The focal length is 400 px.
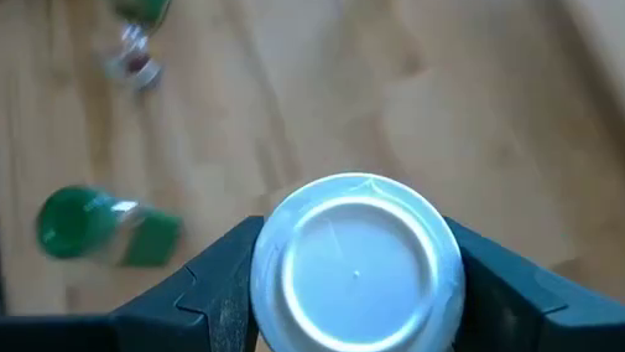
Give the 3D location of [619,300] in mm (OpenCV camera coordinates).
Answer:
(217, 88, 284)

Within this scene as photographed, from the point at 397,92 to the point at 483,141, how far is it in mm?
80

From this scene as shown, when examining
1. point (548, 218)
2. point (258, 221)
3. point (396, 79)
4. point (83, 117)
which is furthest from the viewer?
point (83, 117)

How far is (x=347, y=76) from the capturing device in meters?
0.349

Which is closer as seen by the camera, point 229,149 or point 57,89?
point 229,149

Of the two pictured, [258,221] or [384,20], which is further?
[384,20]

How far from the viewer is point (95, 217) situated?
0.766 feet

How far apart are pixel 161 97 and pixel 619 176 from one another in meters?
0.385

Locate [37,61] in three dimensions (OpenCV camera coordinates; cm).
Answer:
(-27.6, -11.5, 39.4)

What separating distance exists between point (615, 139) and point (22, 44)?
550mm

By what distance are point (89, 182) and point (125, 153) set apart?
0.041 metres

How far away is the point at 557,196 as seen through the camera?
0.305 meters

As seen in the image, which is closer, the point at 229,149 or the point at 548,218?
the point at 548,218

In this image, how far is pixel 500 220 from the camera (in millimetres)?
306

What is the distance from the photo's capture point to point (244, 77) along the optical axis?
36.1 centimetres

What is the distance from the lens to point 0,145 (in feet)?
1.235

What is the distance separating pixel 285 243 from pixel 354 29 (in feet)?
1.029

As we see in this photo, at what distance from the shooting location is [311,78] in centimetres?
35.2

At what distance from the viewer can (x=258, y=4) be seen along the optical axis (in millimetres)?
377

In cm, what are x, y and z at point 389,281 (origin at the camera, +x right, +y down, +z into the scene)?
(1.6, 2.1, 8.2)

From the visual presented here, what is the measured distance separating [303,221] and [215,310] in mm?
28

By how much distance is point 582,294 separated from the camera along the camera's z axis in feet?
0.214

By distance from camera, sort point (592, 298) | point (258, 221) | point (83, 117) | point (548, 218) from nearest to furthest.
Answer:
point (592, 298), point (258, 221), point (548, 218), point (83, 117)
